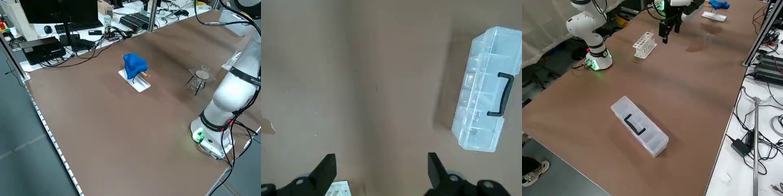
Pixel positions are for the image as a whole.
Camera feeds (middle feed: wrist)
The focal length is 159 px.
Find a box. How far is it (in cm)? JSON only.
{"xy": [486, 89], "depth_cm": 48.3}
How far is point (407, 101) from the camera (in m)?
0.586
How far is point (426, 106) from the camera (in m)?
0.587
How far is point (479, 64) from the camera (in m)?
0.466
